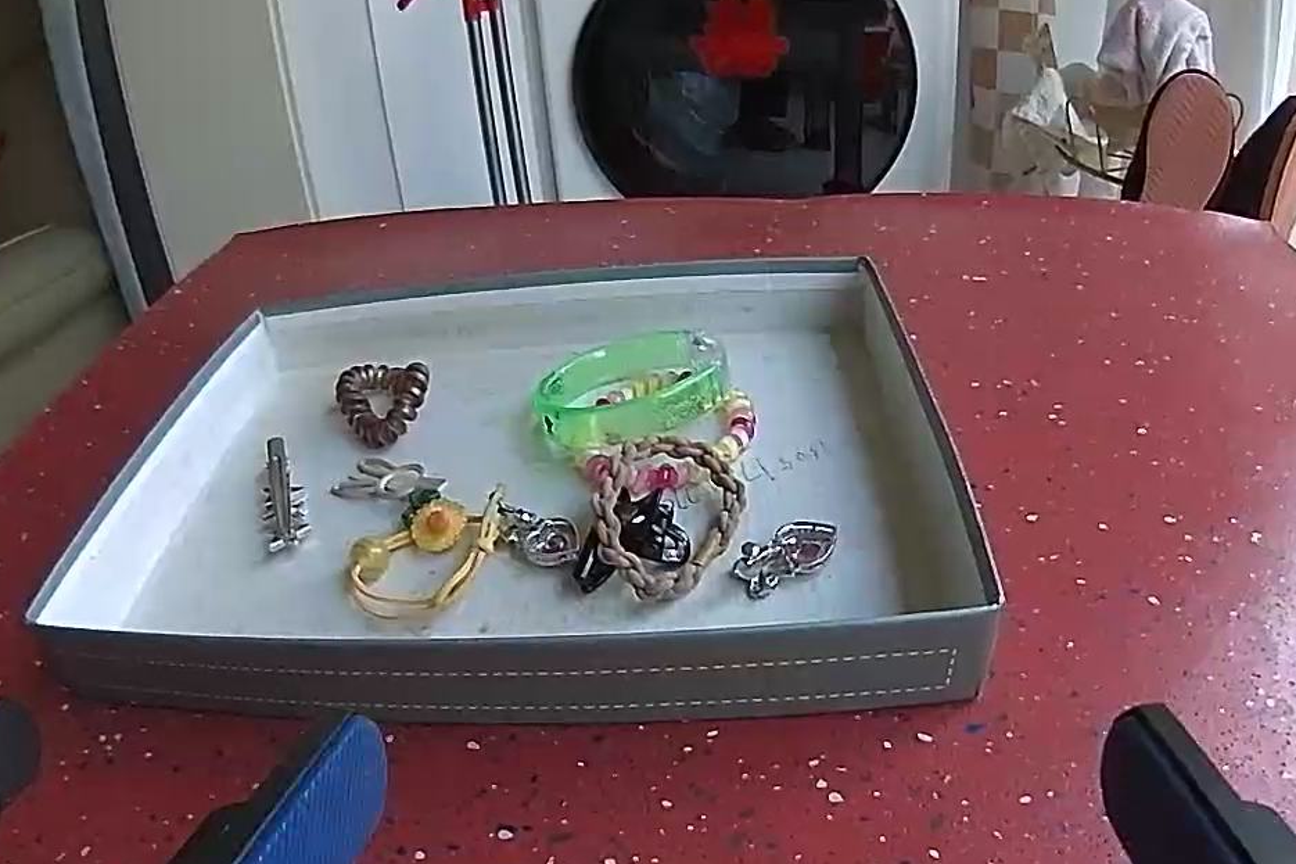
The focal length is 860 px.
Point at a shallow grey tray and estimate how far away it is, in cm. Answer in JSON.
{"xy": [516, 671], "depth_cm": 20.2}
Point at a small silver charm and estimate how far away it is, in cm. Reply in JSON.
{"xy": [786, 555], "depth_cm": 25.3}
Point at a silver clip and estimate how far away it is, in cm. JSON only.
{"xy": [279, 491], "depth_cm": 28.4}
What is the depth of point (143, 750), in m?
0.205
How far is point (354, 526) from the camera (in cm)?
28.1
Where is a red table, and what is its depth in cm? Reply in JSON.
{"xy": [1248, 524], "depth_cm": 26.8}
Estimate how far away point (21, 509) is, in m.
0.305
